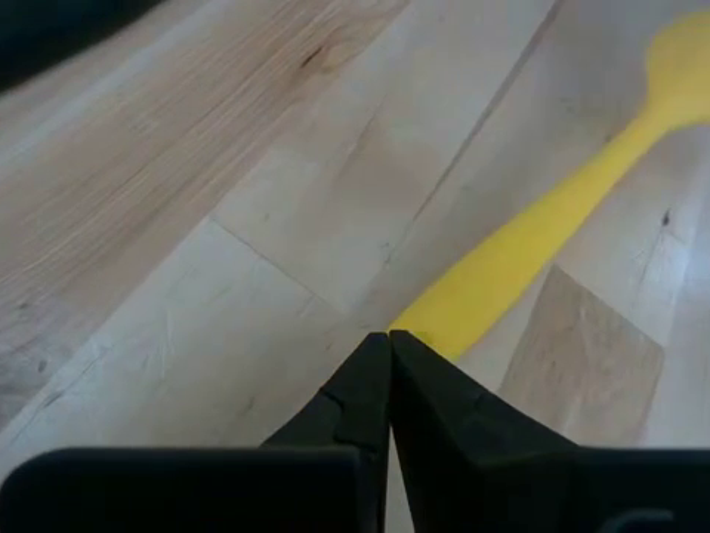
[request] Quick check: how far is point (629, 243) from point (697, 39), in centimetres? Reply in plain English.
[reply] Measured in 3D, the distance from point (629, 243) to point (697, 39) is 7.7 centimetres.
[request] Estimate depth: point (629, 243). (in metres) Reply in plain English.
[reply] The distance from the camera to point (629, 243) is 0.163 metres.
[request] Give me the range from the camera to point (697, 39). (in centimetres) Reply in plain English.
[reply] In camera coordinates, point (697, 39) has a depth of 17.0 centimetres.
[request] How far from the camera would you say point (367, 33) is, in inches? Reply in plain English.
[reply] The distance from the camera to point (367, 33) is 6.2 inches.
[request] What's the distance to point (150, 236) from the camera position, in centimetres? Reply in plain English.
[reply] The depth of point (150, 236) is 11.1 centimetres.
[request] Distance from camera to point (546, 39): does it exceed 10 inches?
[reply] no
